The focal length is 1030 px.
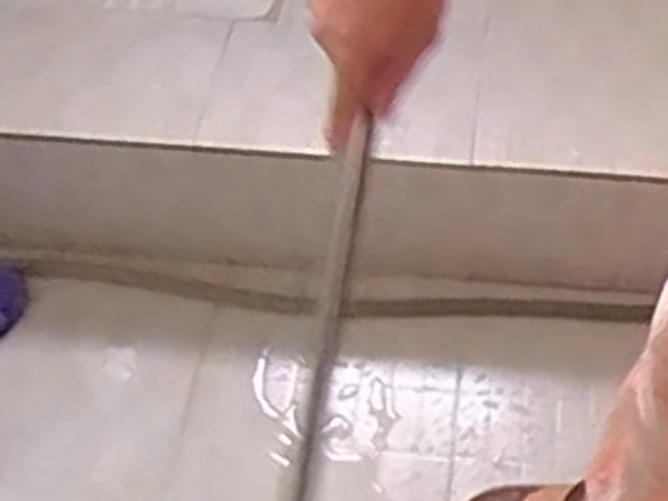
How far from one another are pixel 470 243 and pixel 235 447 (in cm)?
34.8

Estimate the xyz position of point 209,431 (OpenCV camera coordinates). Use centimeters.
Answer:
(-13.6, 20.2, 124.3)

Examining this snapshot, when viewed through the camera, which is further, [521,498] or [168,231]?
[168,231]

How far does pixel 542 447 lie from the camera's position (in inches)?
45.71

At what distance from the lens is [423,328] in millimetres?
1233

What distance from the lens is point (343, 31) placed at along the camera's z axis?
54.6 cm

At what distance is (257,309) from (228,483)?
9.39 inches

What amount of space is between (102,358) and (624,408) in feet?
2.147

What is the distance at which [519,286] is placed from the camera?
1233 mm

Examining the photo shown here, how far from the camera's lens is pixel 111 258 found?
138.2 cm

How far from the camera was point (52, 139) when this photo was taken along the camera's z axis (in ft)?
3.916

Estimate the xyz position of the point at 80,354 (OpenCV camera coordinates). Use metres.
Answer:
(-0.299, 0.120, 1.321)

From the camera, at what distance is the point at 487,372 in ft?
3.988

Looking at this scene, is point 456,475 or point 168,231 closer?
point 456,475

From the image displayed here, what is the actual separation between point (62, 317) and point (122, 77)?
334 mm

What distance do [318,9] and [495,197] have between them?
592 mm

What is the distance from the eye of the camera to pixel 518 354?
1.212 metres

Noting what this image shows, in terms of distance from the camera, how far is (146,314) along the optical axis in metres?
1.370

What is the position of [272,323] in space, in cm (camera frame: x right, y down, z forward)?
(-7.2, 8.7, 132.7)

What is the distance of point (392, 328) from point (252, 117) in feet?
0.969
